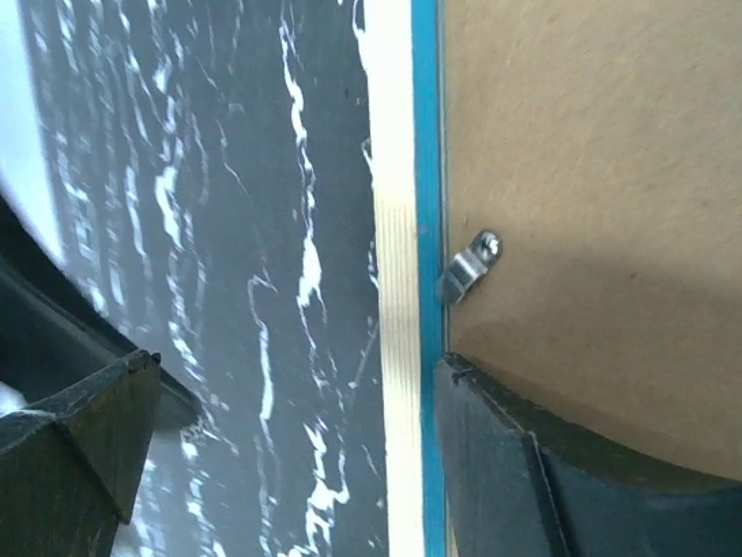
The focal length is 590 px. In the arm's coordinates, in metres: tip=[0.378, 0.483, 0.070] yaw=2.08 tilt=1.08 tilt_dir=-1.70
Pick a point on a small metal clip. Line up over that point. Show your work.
Small metal clip: pixel (475, 260)
Going straight down, the gripper lands at: (390, 336)
Offset right in the image ≈ 0.028 m
Offset up in the image ≈ 0.028 m
Image right, in the arm's axes = (cos(yaw), sin(yaw)) = (cos(2.08), sin(2.08)) = (-0.487, 0.873)
Image up, in the arm's axes = (-sin(yaw), cos(yaw)) = (-0.873, -0.487)
Move = offset right · image right + offset up · image up = 0.028 · (-0.487, 0.873) + 0.028 · (-0.873, -0.487) = (-0.038, 0.011) m
New position = tip + move = (0.378, 0.483) + (-0.038, 0.011) = (0.340, 0.494) m
Length of the move = √((-0.038)² + 0.011²) = 0.040 m
Lined up already (within 0.02 m)? 0.040 ≥ 0.02, so no
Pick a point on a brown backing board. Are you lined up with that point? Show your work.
Brown backing board: pixel (671, 91)
Going straight down, the gripper lands at: (390, 336)
Offset right in the image ≈ 0.066 m
Offset up in the image ≈ 0.065 m
Image right, in the arm's axes = (cos(yaw), sin(yaw)) = (cos(2.08), sin(2.08)) = (-0.487, 0.873)
Image up, in the arm's axes = (-sin(yaw), cos(yaw)) = (-0.873, -0.487)
Move = offset right · image right + offset up · image up = 0.066 · (-0.487, 0.873) + 0.065 · (-0.873, -0.487) = (-0.089, 0.026) m
New position = tip + move = (0.378, 0.483) + (-0.089, 0.026) = (0.289, 0.509) m
Length of the move = √((-0.089)² + 0.026²) = 0.093 m
Lined up (within 0.02 m)? 0.093 ≥ 0.02, so no
